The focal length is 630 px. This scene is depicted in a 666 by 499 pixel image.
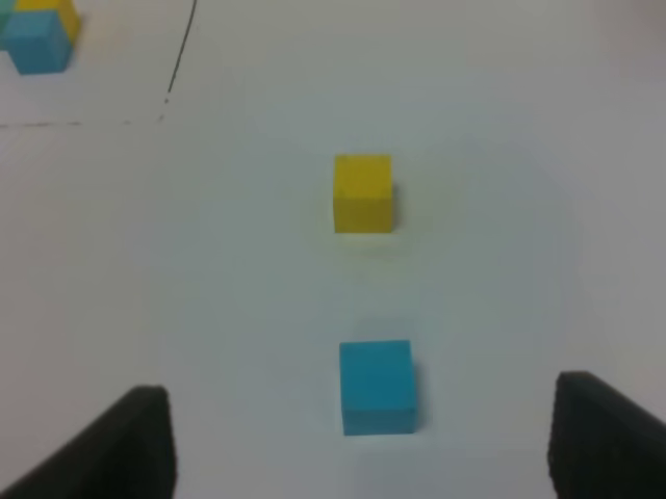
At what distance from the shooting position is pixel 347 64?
0.579 meters

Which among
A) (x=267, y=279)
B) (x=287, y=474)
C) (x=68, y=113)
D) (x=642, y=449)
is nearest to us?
(x=642, y=449)

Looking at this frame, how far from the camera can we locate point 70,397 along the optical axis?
384 millimetres

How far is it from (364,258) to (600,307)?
156mm

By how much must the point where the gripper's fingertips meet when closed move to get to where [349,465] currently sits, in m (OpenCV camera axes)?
(0.005, 0.089, 0.233)

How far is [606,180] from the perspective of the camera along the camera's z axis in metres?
0.479

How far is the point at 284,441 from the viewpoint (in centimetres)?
36.3

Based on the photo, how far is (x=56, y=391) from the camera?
15.22 inches

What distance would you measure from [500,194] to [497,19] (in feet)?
0.762

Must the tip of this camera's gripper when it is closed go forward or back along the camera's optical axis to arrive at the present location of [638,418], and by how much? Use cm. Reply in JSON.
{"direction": "back", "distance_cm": 2.3}

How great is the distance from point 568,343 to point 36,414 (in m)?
0.323

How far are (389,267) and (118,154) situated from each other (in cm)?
24.3

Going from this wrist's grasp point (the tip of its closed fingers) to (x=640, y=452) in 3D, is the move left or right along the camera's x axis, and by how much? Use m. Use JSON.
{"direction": "right", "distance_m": 0.040}

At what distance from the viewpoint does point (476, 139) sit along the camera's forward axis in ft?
1.676

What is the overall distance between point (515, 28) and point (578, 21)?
2.41 inches

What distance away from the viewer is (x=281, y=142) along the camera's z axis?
51.8 centimetres

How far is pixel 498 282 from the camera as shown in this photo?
425mm

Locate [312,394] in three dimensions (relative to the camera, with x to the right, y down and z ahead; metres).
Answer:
(-0.014, 0.086, 0.380)

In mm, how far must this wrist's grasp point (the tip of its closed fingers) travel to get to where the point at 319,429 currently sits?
257

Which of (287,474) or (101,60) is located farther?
(101,60)

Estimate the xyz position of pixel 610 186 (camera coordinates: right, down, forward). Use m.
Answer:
(0.204, -0.048, 0.475)

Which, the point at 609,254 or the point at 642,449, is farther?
the point at 609,254

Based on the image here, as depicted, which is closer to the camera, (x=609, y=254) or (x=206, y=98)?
(x=609, y=254)

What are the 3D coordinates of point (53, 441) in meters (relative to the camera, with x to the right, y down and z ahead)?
(-0.162, 0.110, 0.368)

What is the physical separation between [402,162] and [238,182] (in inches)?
5.07

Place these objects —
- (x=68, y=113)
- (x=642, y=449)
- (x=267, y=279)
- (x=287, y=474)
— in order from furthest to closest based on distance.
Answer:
1. (x=68, y=113)
2. (x=267, y=279)
3. (x=287, y=474)
4. (x=642, y=449)

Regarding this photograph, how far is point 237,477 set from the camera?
1.152 feet
